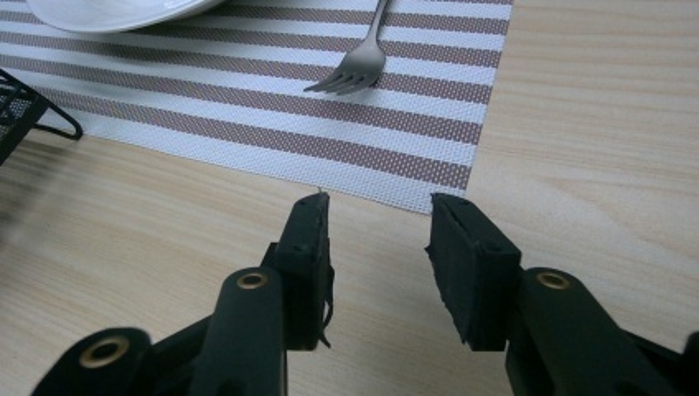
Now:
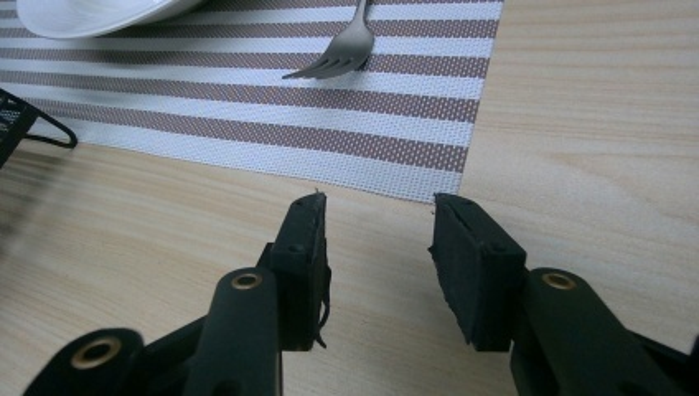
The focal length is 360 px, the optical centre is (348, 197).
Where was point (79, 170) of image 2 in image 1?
[84, 162]
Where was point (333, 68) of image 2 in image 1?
[348, 84]
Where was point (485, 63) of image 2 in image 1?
[488, 90]
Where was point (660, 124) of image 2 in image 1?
[638, 158]
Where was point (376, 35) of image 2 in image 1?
[387, 55]
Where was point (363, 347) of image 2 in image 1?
[371, 346]
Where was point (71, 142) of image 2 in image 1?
[76, 134]
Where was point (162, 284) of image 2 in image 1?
[172, 280]
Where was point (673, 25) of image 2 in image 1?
[651, 72]
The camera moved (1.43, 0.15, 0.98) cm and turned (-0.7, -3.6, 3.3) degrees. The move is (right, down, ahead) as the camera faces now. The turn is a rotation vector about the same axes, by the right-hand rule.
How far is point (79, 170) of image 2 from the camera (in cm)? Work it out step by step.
Same point in image 1: (84, 162)
Lens distortion: small
Without the rotation = (84, 162) rotated by (0.7, 3.6, -3.3) degrees = (115, 173)
Disparity in x = 115 - 79 = 36 px
Pixels from centre = 115 - 348 = -233 px
Depth = (focal length * move right - pixels from centre * move ahead) / disparity = (360 * 1.43 - (-233) * 0.98) / 36 = (514.8 - (-228.34)) / 36 = 743.14 / 36 = 20.6 cm
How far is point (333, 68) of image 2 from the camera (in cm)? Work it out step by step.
Same point in image 1: (348, 84)
Lens distortion: small
Without the rotation = (348, 84) rotated by (0.7, 3.6, -3.3) degrees = (364, 79)
Disparity in x = 364 - 333 = 31 px
Pixels from centre = 364 - 348 = 16 px
Depth = (focal length * move right - pixels from centre * move ahead) / disparity = (360 * 1.43 - 16 * 0.98) / 31 = (514.8 - 15.68) / 31 = 499.12 / 31 = 16.1 cm
